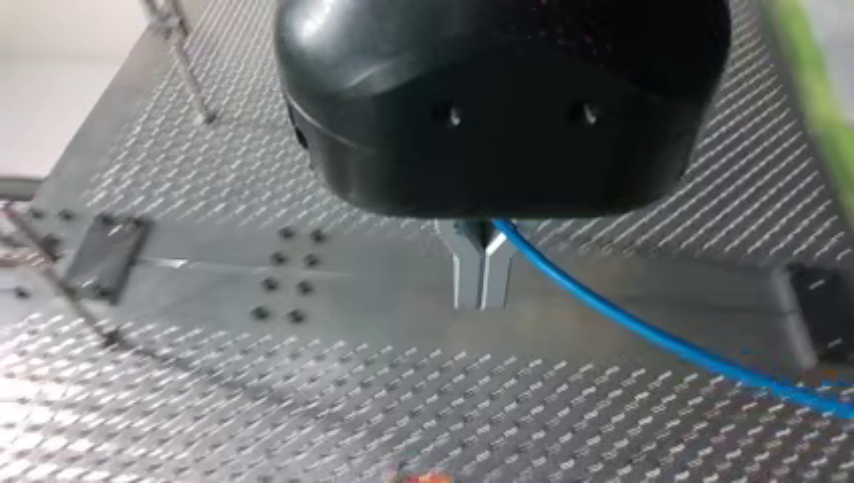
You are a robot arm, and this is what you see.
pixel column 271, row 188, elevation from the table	0.0 centimetres.
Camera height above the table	43.8 centimetres.
